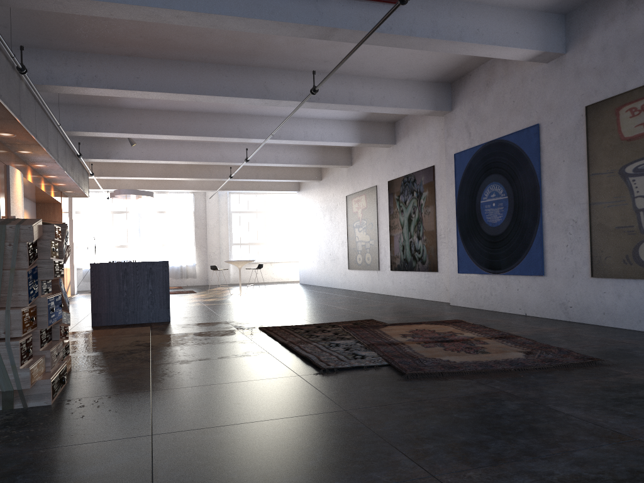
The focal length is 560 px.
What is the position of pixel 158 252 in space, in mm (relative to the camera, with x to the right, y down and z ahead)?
(-7375, -46, 21900)

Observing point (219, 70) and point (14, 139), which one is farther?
point (219, 70)

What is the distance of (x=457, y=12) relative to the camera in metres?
6.68

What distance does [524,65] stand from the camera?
26.2ft

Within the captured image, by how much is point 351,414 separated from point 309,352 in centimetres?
209

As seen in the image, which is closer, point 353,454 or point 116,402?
point 353,454

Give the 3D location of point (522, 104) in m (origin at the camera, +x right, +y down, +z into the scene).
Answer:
(2.55, -2.16, 8.06)

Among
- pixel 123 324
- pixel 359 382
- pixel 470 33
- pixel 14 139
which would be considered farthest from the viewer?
pixel 123 324

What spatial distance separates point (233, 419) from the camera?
3243 millimetres

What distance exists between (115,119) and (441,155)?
20.8ft

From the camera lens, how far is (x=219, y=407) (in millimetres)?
3505

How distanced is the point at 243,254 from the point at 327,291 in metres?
8.62

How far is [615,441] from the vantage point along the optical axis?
2.66 m

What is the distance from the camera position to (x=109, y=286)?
28.0ft

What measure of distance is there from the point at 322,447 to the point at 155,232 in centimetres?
2045

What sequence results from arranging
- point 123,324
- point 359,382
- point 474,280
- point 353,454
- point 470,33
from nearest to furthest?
point 353,454, point 359,382, point 470,33, point 123,324, point 474,280

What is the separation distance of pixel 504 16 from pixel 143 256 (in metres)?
17.9

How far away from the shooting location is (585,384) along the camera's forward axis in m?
3.81

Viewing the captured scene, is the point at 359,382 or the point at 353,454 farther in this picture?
the point at 359,382

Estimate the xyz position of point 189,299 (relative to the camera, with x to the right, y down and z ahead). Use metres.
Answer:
(-3.96, 1.15, 14.14)

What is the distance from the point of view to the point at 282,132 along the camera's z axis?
38.9 feet

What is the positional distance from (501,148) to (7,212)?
7423 millimetres

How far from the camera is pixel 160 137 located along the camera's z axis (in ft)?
36.9
